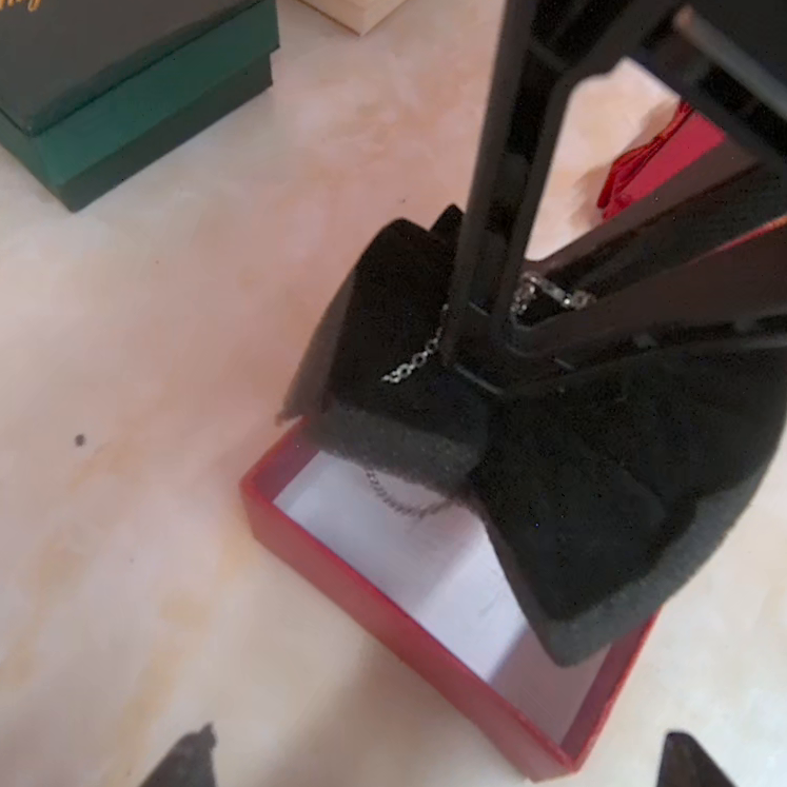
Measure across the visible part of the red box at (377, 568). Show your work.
Physical size ≈ 8.7 cm
Edges: (241, 482), (608, 713)
Size in the image = √((608 - 241)² + (713 - 482)²) = 434 px
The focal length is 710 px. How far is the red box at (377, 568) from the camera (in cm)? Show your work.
Distance from the camera = focal length × physical size / size in the image = 710 × 8.7 / 434 = 14.2 cm
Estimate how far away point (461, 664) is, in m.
0.14
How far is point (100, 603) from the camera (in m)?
0.16
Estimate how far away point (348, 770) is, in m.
0.15
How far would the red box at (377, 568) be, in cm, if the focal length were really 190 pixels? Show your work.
Distance from the camera = focal length × physical size / size in the image = 190 × 8.7 / 434 = 3.8 cm
